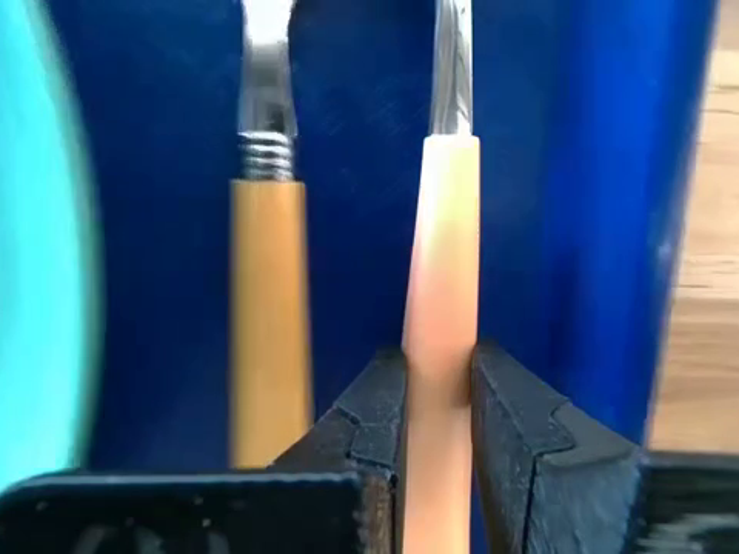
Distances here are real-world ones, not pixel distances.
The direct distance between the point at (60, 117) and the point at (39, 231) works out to 0.9 inches.
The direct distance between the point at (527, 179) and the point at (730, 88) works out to 2.0 inches.
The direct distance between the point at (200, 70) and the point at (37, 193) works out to 1.6 inches.
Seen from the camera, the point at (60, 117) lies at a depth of 3.6 inches.
